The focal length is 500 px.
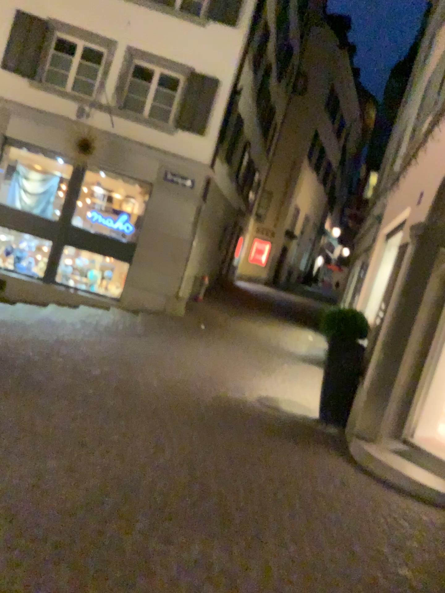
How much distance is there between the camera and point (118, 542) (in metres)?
2.34

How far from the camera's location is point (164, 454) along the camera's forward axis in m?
3.69

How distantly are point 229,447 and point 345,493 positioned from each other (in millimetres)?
999

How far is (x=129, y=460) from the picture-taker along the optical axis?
3393mm

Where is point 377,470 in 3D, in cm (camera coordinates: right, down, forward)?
(141, 163, 450)

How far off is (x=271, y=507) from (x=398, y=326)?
2.52m

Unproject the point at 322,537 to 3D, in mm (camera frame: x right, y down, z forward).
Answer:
(587, 1446, 2910)

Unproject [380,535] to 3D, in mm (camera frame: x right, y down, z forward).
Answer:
(1004, 1555, 3158)

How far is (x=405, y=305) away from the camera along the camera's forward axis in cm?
491

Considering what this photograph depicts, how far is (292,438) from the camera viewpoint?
16.3 feet

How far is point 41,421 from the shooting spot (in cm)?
376

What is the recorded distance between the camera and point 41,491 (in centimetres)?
266

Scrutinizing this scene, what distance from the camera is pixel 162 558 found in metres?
2.30

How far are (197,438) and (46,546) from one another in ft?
7.19

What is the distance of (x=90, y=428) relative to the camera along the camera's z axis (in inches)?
152
